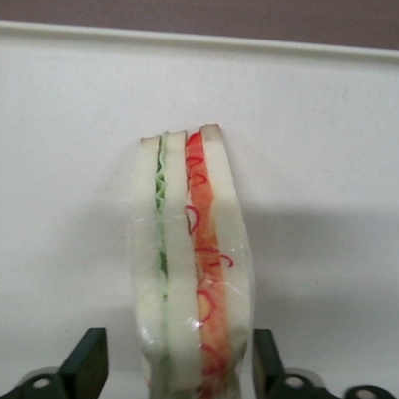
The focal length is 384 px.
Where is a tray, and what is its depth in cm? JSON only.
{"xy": [385, 177], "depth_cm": 23.0}
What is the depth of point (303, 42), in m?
0.213
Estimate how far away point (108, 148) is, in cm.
22.1
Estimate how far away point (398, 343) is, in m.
0.251
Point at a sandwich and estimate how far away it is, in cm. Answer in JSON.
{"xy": [188, 265], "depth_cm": 15.2}
